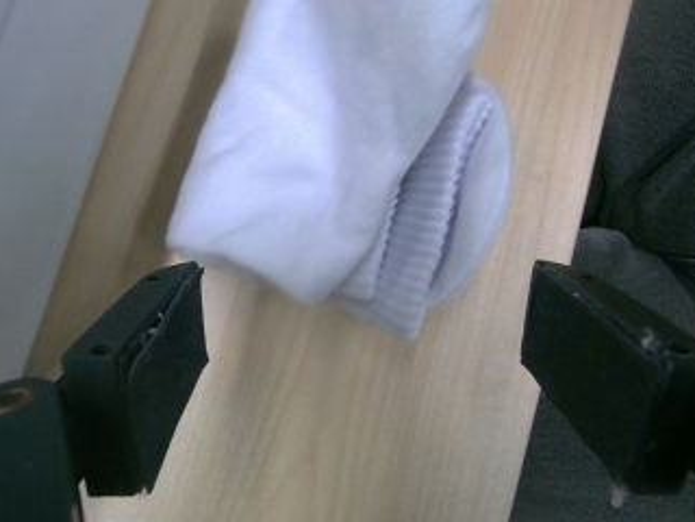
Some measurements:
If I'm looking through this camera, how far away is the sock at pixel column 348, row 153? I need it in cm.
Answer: That's 12.3 cm.
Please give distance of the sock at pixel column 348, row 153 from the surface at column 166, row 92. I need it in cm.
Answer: They're about 7.3 cm apart.
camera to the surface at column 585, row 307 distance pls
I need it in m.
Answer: Close to 0.082 m.
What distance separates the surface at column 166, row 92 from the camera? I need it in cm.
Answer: I'd estimate 15.3 cm.
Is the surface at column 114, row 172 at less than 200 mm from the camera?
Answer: yes
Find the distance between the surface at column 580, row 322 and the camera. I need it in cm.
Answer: Around 8.3 cm.
